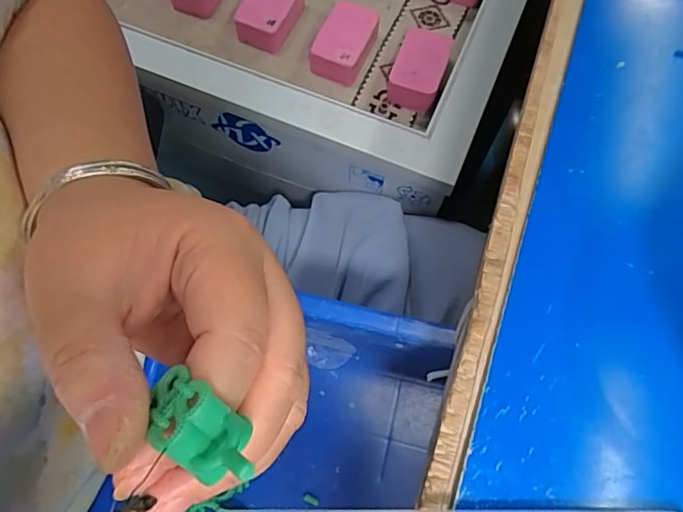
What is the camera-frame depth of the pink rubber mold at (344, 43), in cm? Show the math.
Edge pixels: (360, 5), (324, 78)
True span parallel to the image plane ≈ 7.9 cm
Span in the image = √((360 − 324)² + (78 − 5)²) = 81 px
Focal length ≈ 520 px
Distance = focal length × true span ÷ span in the image = 520 × 7.9 ÷ 81 = 50.7 cm
